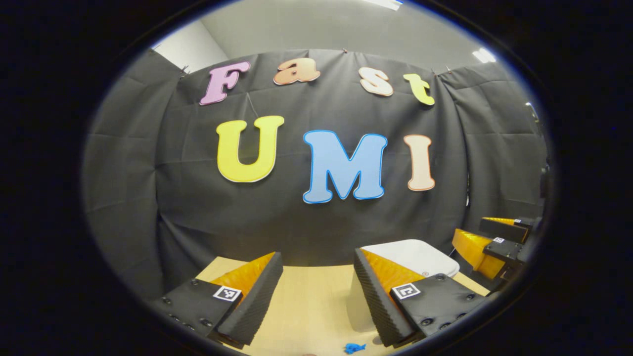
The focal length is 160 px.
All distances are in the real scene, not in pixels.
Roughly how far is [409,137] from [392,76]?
0.345m

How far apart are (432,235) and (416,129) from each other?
19.26 inches

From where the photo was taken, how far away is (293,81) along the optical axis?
1.591ft

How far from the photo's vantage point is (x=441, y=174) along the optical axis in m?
0.480

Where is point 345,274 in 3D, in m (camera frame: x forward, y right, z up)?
(0.480, 0.108, -0.377)

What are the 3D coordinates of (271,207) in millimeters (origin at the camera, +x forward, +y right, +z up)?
(515, -149, -96)

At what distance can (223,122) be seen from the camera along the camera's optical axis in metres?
0.491

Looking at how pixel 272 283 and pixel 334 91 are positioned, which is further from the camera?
pixel 334 91

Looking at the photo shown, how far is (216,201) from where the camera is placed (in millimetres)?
508

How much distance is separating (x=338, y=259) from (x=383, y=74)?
88.5cm

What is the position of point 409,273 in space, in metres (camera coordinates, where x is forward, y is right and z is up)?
(0.072, 0.060, -0.066)

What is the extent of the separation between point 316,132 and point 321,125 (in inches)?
1.33

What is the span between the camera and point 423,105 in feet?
1.593

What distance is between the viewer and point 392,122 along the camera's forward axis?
49.7 centimetres

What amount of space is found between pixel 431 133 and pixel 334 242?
0.613 metres

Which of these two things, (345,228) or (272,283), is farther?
(345,228)

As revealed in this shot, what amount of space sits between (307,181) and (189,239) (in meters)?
0.658

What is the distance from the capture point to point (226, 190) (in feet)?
1.656

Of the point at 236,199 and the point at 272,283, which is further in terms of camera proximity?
the point at 236,199

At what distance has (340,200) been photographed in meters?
0.518

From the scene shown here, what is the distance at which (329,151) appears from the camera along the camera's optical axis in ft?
1.634
